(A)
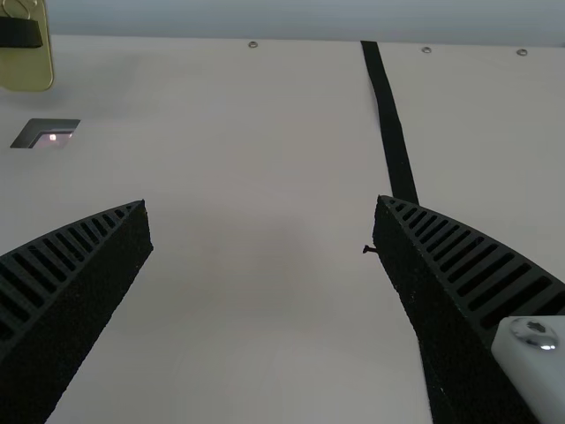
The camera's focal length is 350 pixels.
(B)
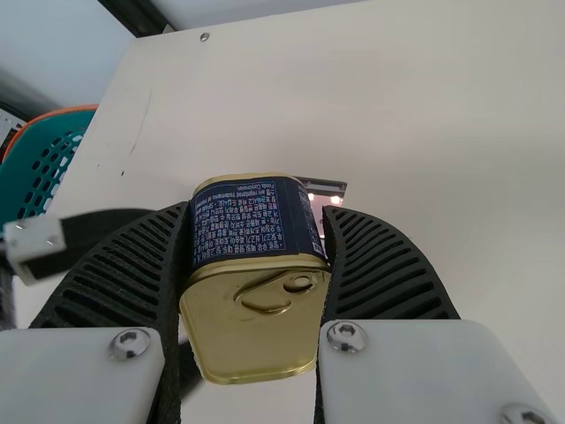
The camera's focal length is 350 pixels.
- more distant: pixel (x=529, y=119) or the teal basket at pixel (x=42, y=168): the teal basket at pixel (x=42, y=168)
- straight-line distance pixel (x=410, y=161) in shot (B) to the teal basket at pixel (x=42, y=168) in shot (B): 70.1 centimetres
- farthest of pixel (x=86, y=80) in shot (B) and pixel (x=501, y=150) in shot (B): pixel (x=86, y=80) in shot (B)
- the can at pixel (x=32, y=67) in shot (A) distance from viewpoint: 33.4 centimetres
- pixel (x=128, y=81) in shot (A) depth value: 46.0 centimetres
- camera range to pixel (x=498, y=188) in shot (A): 35.3 centimetres
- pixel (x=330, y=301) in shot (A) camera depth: 28.2 centimetres
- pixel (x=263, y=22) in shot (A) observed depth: 55.1 centimetres
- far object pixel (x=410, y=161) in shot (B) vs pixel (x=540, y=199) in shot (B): pixel (x=410, y=161) in shot (B)
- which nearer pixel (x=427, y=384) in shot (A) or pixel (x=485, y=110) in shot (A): pixel (x=427, y=384) in shot (A)
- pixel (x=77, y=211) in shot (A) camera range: 33.4 centimetres
